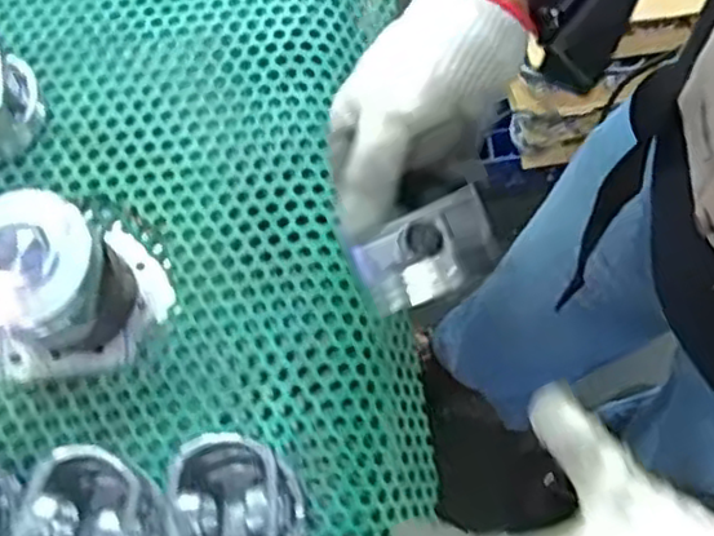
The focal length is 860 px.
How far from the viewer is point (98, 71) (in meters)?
0.580

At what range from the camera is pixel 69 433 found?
0.508 metres

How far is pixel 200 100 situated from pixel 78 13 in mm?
116

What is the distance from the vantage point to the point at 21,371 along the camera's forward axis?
531 millimetres

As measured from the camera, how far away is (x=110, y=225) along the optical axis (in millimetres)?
550

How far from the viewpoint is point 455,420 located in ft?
3.832

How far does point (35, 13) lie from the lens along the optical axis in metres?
0.602

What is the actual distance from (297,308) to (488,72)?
0.192 metres

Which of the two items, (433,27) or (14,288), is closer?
(433,27)

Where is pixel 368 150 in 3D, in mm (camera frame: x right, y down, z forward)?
(6, -53, 384)

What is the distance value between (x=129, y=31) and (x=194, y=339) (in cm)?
22.1

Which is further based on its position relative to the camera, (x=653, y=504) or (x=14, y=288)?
(x=14, y=288)

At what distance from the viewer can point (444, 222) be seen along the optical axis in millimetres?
414

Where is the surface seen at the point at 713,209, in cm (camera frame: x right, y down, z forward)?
(12.8, -2.1, 29.8)

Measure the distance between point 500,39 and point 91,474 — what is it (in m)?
0.319

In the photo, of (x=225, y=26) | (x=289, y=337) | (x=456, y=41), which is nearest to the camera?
(x=456, y=41)

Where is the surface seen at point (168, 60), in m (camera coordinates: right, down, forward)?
(-0.124, -0.138, 0.577)

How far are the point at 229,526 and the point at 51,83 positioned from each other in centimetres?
31.0

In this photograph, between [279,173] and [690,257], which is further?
[279,173]

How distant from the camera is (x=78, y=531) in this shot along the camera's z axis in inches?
18.66

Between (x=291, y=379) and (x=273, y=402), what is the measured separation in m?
0.017

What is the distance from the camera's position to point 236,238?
532 mm

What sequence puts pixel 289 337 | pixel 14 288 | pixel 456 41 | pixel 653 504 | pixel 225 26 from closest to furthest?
1. pixel 653 504
2. pixel 456 41
3. pixel 14 288
4. pixel 289 337
5. pixel 225 26
